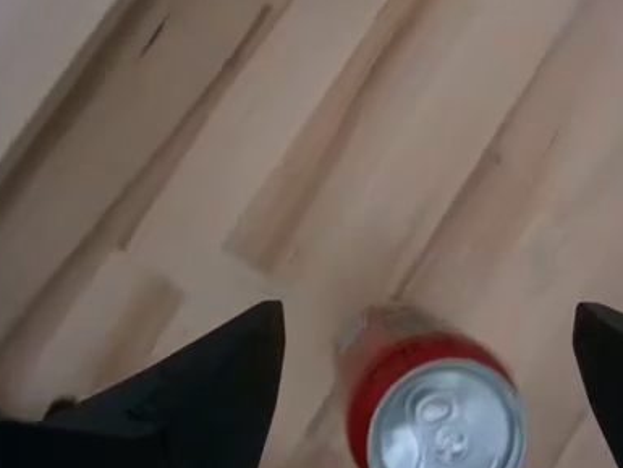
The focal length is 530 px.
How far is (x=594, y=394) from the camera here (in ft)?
0.300

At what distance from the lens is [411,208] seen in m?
0.292

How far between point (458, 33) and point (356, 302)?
16.4cm

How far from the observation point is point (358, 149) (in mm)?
292

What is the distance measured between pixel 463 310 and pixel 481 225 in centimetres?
5.0

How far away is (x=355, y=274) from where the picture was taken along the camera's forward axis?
0.960ft

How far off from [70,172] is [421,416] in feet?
0.729

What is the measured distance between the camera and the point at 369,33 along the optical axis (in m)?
0.292

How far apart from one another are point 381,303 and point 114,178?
0.157 metres

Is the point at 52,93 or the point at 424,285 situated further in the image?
the point at 424,285

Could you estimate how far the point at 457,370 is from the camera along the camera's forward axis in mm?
170

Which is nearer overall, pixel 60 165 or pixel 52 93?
pixel 52 93

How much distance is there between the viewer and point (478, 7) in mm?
292

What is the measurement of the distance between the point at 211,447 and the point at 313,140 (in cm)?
23.5

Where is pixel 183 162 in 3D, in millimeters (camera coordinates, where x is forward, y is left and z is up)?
(293, 67, 38)

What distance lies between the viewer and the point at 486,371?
170 mm

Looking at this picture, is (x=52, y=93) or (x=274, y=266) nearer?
(x=52, y=93)

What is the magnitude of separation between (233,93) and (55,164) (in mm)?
98

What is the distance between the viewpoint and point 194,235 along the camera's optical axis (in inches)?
11.54

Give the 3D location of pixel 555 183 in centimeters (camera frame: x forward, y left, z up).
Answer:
(29.2, -14.4, 3.0)

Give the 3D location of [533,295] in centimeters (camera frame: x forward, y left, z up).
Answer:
(29.2, -13.0, -3.6)
